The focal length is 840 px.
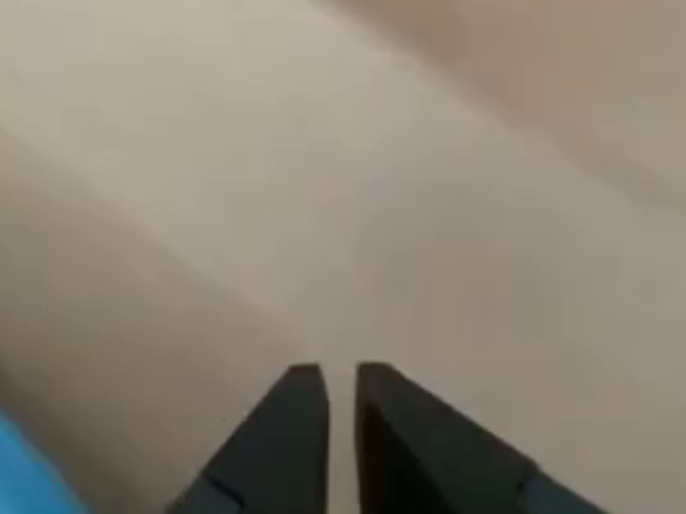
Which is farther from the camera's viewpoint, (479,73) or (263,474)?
(479,73)

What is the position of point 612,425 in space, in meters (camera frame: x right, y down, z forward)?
(0.039, 0.025, 0.126)

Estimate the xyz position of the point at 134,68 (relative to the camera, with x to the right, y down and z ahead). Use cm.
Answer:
(-3.4, -3.0, 13.3)

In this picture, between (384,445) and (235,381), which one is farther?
(235,381)

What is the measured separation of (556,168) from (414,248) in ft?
0.078

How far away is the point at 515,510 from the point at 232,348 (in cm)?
6.9

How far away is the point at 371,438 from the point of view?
0.098 meters

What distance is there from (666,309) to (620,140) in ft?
0.084

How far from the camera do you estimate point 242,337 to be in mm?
131

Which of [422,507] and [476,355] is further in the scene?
[476,355]

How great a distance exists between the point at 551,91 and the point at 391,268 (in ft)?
0.115

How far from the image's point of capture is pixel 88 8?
0.133 metres

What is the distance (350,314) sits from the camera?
0.426 ft

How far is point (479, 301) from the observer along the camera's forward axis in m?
0.128

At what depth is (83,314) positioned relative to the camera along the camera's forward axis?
5.27 inches

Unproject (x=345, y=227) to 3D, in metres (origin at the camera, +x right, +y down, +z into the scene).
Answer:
(0.000, -0.005, 0.130)

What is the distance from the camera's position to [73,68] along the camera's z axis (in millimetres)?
134

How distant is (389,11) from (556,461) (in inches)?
2.84

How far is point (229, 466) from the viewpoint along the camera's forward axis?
2.98 inches

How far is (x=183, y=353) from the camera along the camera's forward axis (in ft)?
0.434
